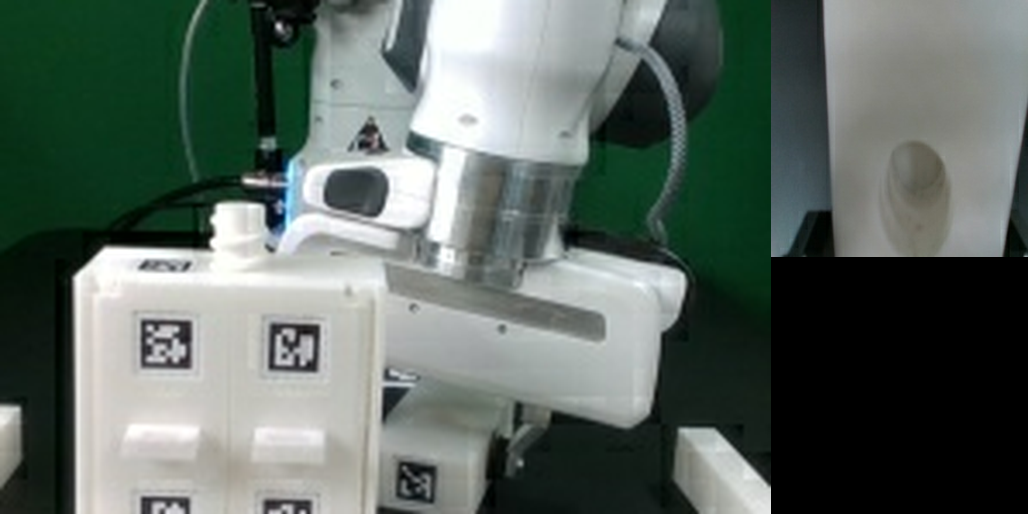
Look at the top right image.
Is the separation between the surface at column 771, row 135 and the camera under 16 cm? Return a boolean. true
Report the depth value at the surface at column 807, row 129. 9.8 cm
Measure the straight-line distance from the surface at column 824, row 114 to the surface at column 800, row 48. 2.1 cm
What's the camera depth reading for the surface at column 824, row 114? 9.5 cm
